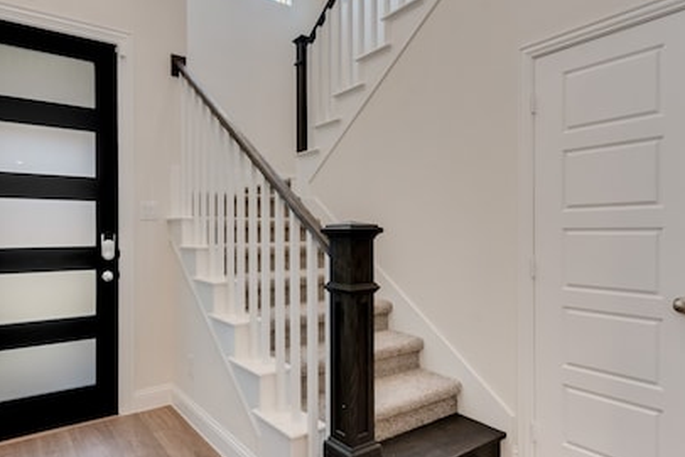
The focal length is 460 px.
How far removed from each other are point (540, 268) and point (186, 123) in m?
2.20

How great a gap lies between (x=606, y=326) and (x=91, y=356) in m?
2.72

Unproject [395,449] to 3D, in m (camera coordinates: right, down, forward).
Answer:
(0.23, 1.01, 2.13)

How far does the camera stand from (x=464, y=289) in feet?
8.43

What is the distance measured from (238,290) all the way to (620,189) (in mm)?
1749

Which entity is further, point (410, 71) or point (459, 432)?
point (410, 71)

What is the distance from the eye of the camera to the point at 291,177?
398 cm

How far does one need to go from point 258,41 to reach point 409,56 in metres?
1.87

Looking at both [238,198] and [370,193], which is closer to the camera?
[238,198]

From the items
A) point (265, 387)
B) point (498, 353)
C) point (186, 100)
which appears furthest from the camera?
point (186, 100)

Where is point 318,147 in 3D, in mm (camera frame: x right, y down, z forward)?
(-208, -619, 3537)

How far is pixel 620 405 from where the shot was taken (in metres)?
2.04

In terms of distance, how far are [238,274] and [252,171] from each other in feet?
1.75

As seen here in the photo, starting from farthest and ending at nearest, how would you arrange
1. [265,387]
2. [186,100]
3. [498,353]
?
[186,100]
[498,353]
[265,387]

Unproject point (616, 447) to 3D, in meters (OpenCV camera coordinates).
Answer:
(1.12, 0.91, 2.05)

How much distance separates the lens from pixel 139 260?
9.18 ft

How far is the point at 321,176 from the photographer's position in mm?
3528

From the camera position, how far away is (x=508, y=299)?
238 cm

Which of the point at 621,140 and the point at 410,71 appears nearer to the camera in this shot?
the point at 621,140

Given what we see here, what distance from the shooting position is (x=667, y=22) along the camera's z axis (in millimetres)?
1924

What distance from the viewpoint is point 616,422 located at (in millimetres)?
2047

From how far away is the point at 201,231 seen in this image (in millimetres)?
2675

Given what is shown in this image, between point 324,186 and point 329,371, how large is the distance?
6.66 feet
